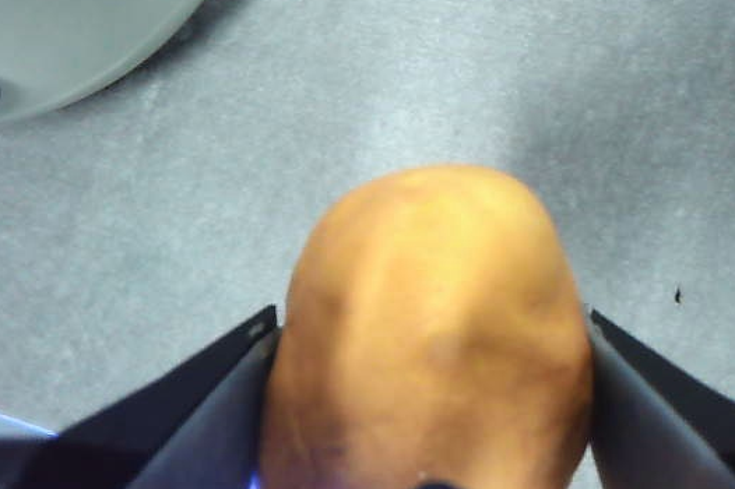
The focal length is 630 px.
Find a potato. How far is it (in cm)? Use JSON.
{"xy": [431, 356], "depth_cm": 9.0}
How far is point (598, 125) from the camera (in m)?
0.26
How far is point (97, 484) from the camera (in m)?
0.07
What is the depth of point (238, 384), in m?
0.10
